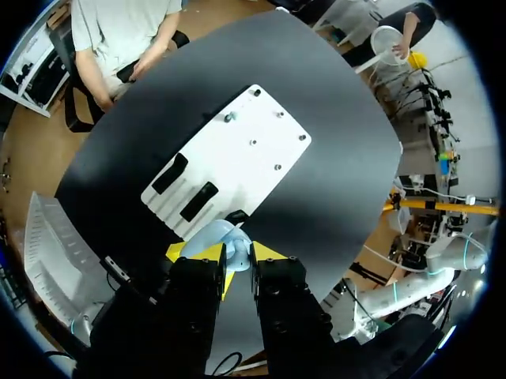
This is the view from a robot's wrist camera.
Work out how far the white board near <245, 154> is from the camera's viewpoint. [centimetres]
27.8 centimetres

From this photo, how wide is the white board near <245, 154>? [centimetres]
15.8 centimetres

